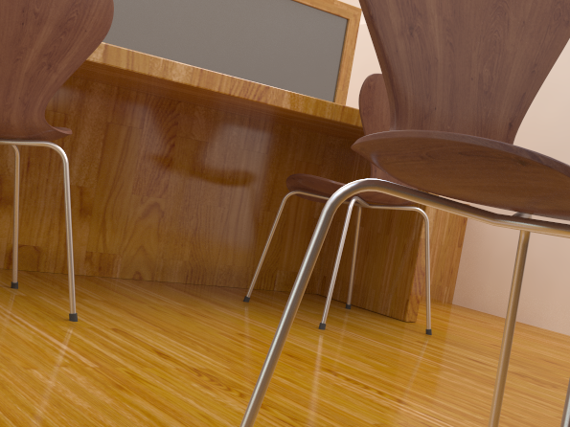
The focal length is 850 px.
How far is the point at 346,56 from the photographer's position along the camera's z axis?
301 cm

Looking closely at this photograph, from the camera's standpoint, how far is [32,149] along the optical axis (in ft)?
7.69

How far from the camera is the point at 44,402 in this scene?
1.15m

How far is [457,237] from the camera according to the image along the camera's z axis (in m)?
3.48

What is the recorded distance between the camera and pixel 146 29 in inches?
101

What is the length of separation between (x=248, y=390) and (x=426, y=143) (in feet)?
2.77

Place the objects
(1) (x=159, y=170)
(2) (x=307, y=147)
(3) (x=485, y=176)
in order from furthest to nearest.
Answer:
(2) (x=307, y=147), (1) (x=159, y=170), (3) (x=485, y=176)

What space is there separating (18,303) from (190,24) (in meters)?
1.15

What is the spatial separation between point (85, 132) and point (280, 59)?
753mm

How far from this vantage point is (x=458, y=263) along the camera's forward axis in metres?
3.50

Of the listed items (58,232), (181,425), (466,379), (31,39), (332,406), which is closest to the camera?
(181,425)

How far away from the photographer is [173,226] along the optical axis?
2.64m

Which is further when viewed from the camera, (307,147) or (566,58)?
(566,58)

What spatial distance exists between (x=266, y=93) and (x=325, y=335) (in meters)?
0.65

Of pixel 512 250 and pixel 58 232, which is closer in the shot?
pixel 58 232

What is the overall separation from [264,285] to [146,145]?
66 cm

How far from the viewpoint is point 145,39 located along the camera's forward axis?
256 cm

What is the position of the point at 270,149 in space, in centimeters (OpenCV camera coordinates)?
(-5, -21, 282)

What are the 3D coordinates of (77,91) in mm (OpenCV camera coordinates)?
(-586, -344, 2404)

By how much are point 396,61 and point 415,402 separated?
87cm

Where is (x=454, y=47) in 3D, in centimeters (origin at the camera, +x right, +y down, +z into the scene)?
(18, -17, 90)

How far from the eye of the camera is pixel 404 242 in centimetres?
270

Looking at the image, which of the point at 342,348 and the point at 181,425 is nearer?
the point at 181,425
